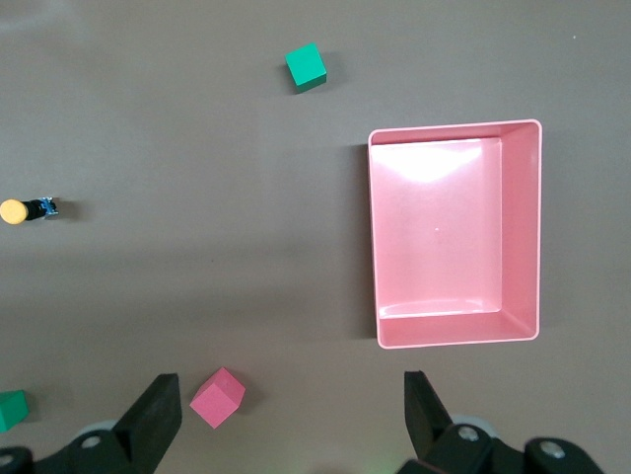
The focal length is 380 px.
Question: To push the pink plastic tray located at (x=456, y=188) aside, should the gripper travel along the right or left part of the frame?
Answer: right

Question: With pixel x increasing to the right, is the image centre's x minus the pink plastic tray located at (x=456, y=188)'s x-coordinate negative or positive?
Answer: negative

